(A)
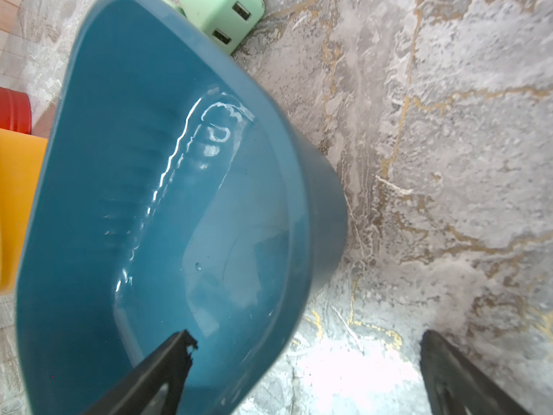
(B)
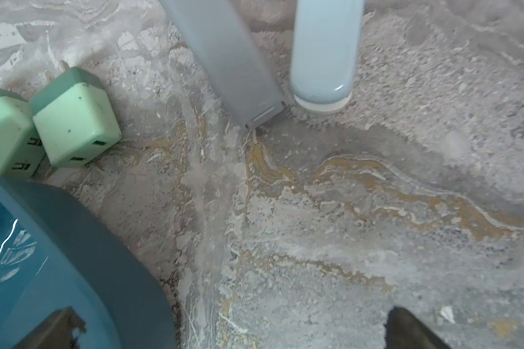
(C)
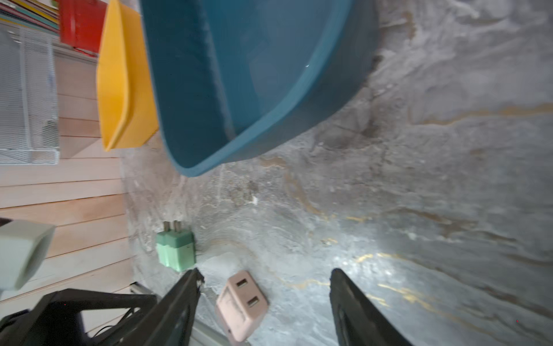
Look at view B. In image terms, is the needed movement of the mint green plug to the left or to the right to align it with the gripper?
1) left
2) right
2) right
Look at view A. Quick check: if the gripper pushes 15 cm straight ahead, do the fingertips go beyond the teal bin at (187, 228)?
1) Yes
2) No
1) Yes
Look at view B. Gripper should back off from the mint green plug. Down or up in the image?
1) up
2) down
2) down
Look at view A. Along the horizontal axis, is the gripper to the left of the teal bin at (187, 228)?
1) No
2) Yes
1) No
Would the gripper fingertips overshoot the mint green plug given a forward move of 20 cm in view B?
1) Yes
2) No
1) Yes
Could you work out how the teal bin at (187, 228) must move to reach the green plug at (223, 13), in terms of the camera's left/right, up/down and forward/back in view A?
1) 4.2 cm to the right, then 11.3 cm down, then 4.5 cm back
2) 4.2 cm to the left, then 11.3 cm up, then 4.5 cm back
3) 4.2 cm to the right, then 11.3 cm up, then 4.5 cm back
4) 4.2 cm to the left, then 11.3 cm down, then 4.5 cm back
3) 4.2 cm to the right, then 11.3 cm up, then 4.5 cm back
